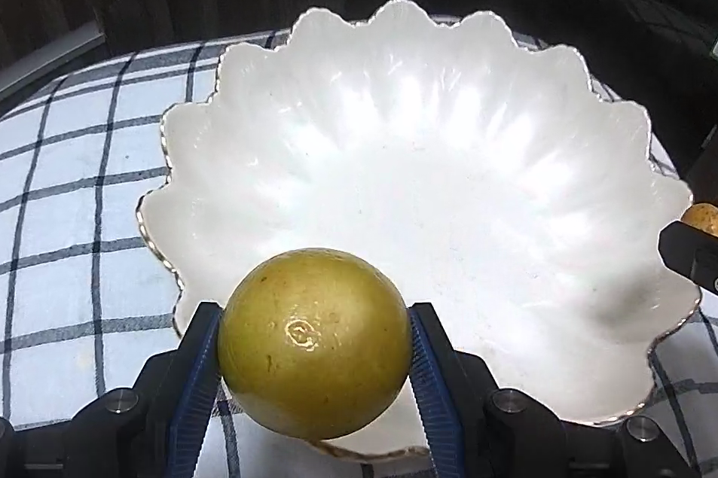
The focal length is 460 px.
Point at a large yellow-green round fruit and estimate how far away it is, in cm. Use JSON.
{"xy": [313, 330], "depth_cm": 8.8}
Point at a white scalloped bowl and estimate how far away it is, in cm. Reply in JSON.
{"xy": [468, 161], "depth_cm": 29.1}
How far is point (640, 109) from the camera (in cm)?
22.5
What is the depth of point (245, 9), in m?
0.675
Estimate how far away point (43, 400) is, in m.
0.197
